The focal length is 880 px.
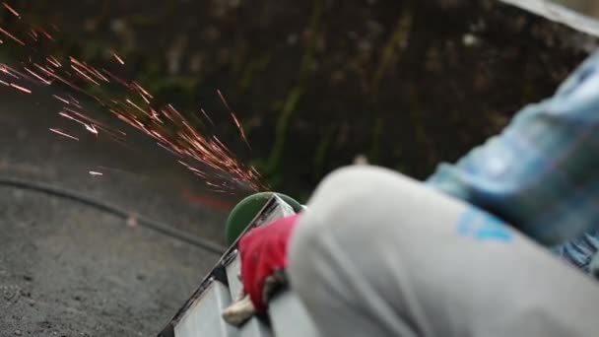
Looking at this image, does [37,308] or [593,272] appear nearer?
[593,272]

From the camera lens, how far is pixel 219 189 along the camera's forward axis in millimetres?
4414

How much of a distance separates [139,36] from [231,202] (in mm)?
1027

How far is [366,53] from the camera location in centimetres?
423

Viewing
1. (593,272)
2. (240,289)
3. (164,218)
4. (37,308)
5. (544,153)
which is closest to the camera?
(544,153)

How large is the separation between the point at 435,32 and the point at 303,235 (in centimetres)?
293

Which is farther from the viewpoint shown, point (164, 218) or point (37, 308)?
point (164, 218)

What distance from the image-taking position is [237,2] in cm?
439

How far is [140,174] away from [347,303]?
2.95 m

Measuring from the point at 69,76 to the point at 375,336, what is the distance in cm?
370

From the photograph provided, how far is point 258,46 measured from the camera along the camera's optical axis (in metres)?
4.38

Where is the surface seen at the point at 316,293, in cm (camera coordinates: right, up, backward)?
(3, -20, -138)

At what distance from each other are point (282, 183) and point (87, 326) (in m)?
1.82

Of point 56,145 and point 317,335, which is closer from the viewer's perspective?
point 317,335

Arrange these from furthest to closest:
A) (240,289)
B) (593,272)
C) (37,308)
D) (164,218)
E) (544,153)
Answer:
(164,218)
(37,308)
(240,289)
(593,272)
(544,153)

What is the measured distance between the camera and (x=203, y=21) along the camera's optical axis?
14.6 feet

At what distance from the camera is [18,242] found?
10.4ft

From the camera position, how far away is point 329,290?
1367mm

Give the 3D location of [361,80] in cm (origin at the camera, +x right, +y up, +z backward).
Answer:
(30, 43, -424)

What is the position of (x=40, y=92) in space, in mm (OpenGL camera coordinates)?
(-1323, 390, -4500)

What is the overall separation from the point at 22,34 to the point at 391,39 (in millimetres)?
2018

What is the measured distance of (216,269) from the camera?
229 centimetres

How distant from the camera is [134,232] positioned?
12.1 feet
